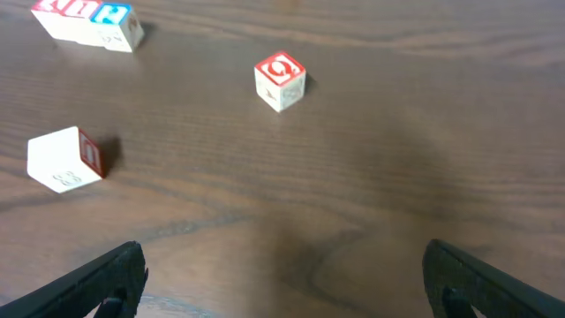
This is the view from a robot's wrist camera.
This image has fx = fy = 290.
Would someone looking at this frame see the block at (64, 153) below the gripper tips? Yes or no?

No

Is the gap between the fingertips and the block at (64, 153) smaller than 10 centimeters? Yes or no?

No

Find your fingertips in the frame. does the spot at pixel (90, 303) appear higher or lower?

Lower

